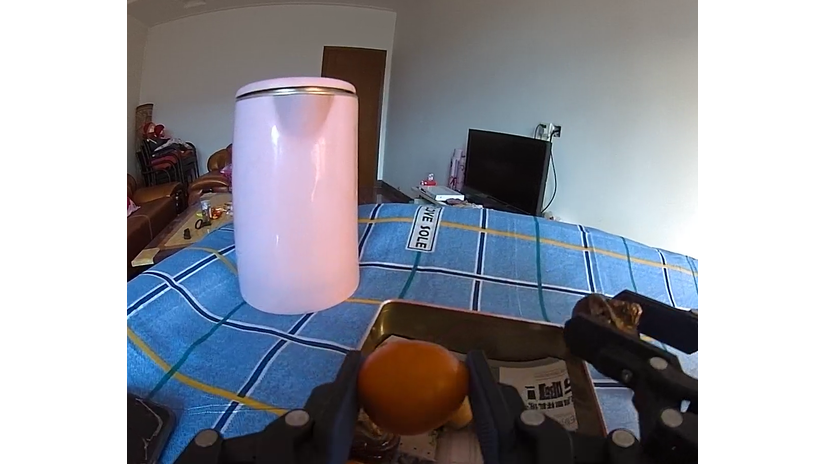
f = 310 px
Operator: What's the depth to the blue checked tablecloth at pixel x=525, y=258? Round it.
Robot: Approx. 38 centimetres.
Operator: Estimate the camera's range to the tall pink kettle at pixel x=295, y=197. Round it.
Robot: Approx. 25 centimetres.
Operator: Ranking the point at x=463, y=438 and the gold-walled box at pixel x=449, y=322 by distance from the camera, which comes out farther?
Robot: The gold-walled box at pixel x=449, y=322.
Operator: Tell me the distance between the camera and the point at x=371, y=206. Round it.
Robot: Approx. 46 centimetres.
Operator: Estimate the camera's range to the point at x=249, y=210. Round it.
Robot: Approx. 25 centimetres.
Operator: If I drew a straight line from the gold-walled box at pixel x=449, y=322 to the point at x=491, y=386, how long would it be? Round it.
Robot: Approx. 14 centimetres.
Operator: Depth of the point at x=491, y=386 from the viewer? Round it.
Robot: Approx. 8 centimetres.
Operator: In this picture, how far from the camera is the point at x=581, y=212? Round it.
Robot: Approx. 150 centimetres.
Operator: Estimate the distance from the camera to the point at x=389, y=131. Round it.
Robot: Approx. 419 centimetres.
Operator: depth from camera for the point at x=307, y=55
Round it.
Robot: Approx. 350 centimetres.
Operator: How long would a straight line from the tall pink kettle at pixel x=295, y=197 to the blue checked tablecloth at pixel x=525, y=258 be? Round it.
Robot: Approx. 29 centimetres.
